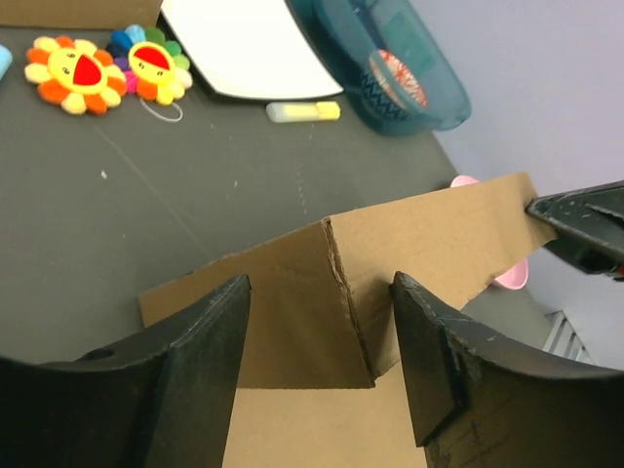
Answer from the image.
Is the gripper's horizontal pixel coordinate smaller or larger than the orange flower toy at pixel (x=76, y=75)'s, when x is measured from the left edge of the camera image?
Answer: larger
Suppose the robot wants the orange flower toy dead centre in its view. Should it rotate the camera right or left?
Answer: left
